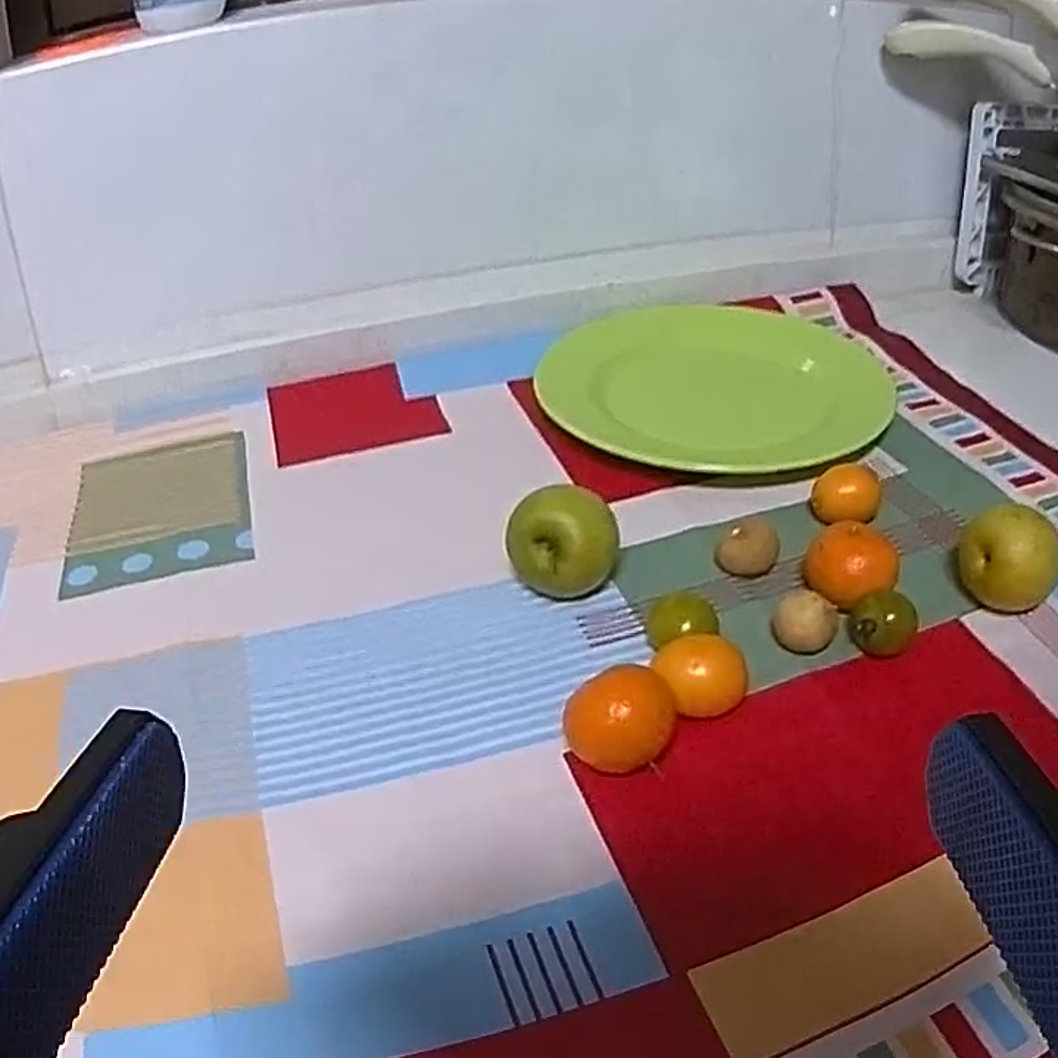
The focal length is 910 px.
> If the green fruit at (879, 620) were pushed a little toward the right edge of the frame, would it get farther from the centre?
yes
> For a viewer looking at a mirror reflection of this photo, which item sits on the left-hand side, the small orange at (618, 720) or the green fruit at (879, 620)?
the green fruit
